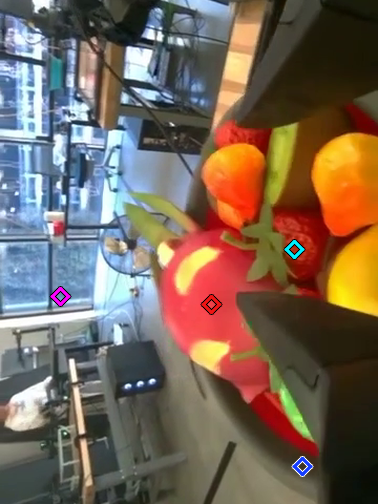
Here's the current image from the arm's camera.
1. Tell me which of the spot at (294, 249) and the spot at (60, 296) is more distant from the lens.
the spot at (60, 296)
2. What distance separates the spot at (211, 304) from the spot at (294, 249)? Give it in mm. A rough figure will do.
49 millimetres
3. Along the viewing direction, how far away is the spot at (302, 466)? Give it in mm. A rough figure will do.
162 millimetres
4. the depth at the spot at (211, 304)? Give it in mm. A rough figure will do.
162 millimetres
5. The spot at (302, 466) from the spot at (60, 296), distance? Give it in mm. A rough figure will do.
5394 millimetres
